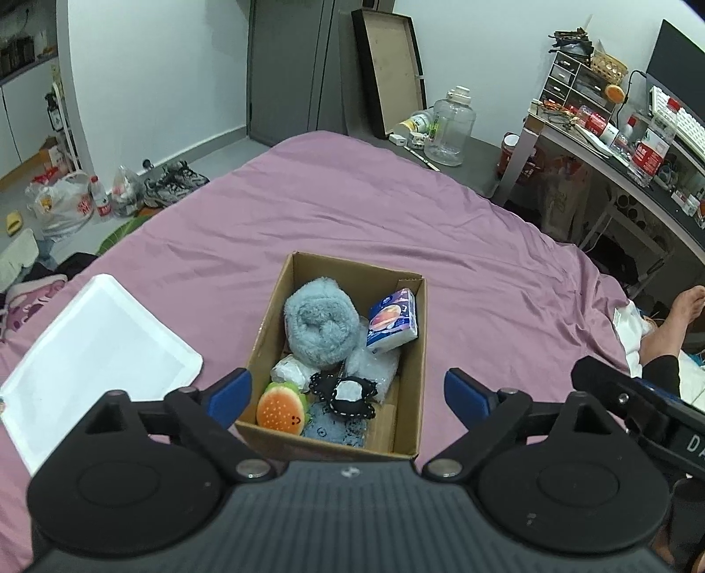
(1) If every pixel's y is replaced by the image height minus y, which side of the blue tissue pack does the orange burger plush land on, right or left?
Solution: left
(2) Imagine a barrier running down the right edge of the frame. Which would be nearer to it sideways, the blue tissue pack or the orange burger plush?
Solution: the blue tissue pack
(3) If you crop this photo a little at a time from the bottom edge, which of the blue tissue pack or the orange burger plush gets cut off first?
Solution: the orange burger plush
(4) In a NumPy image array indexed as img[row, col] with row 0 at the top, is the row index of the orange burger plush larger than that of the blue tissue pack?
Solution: yes
